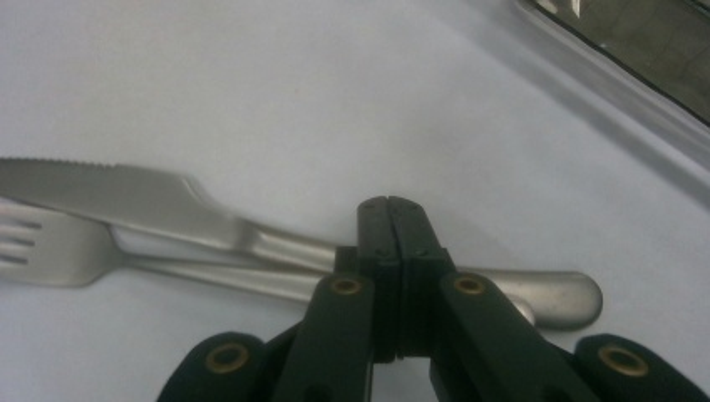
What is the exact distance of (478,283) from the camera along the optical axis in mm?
70

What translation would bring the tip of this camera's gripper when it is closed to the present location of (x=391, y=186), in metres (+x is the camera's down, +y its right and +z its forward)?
(-0.012, 0.004, 0.014)

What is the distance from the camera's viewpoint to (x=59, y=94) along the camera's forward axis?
0.449 ft

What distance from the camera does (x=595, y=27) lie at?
0.130 meters

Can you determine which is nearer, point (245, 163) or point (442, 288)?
point (442, 288)

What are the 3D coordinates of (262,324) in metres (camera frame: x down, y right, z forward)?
(0.032, -0.024, 0.094)

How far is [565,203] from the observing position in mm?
124

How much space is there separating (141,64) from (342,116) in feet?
0.267

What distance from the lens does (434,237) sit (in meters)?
0.082

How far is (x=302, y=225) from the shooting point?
0.123 m

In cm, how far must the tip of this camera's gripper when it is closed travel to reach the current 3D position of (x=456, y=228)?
2.7

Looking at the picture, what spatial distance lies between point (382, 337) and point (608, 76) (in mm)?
133

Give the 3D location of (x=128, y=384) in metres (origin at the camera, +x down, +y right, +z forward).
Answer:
(0.056, -0.070, 0.111)

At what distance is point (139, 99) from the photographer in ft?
0.446

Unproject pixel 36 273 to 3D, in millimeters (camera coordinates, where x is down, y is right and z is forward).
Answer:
(23, -100, 114)

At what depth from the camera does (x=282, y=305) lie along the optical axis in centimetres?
9.6

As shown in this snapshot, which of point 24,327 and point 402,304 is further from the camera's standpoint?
point 24,327

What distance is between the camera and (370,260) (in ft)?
0.247

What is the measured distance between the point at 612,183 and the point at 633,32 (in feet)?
0.167

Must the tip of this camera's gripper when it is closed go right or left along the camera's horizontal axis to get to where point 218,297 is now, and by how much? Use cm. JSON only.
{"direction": "left", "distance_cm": 5.1}

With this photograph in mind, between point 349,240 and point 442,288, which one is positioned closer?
point 442,288

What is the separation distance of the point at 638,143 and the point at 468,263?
78mm

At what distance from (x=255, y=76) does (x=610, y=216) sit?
0.136m

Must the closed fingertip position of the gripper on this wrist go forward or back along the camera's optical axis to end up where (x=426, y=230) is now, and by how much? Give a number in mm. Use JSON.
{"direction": "back", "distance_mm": 27}

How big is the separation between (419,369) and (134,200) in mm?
106
